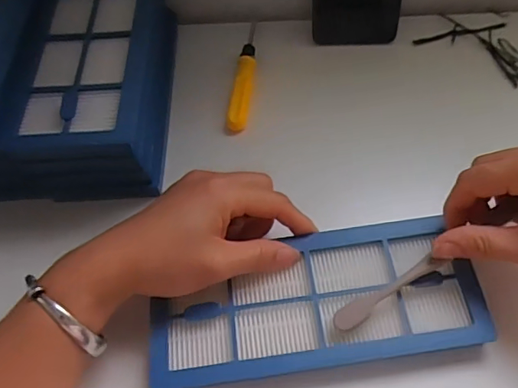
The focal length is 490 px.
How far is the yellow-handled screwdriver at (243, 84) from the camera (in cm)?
43.1
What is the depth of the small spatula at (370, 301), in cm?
30.4
